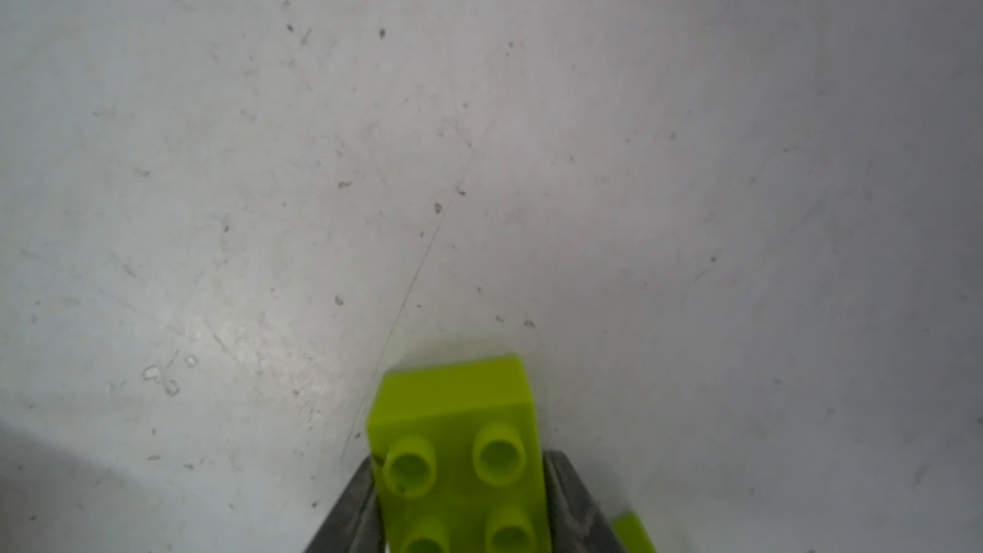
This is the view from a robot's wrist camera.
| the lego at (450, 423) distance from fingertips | 0.026 meters |
